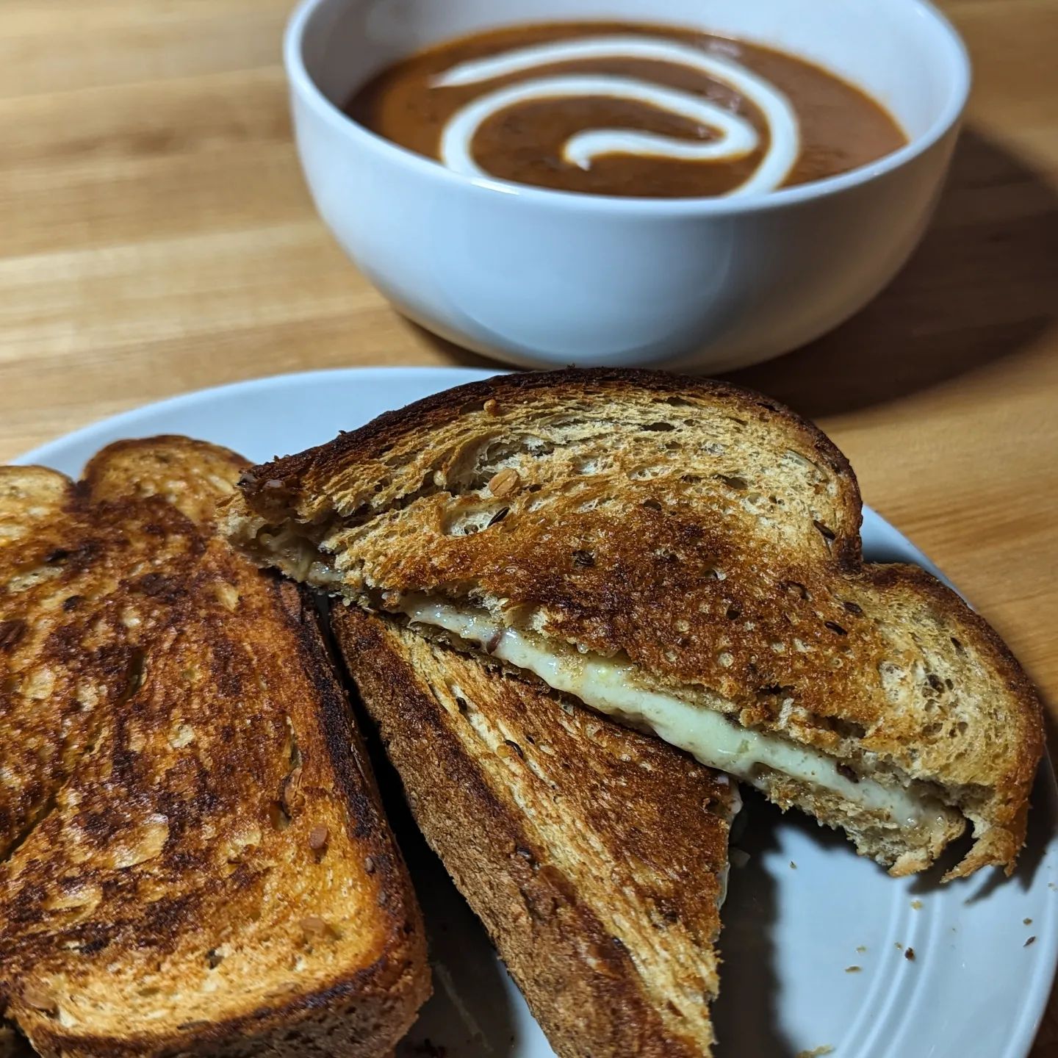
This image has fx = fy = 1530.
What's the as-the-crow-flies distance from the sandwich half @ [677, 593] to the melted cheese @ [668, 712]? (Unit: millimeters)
20
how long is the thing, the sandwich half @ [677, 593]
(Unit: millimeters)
136
